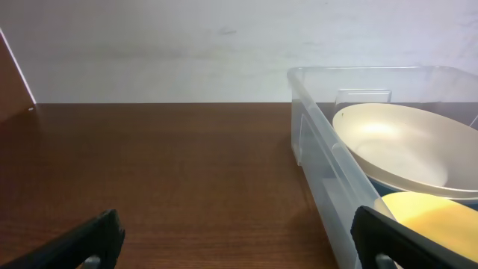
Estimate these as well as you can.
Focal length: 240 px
**By how much should the gripper move forward to bring its tips level with the large bowl located at (414, 148) (cm)? Round it.**
26

**My fingers vs the large bowl located at (414, 148): how far apart, left to right (cm)? Round it. Use signs: + is right.**
27

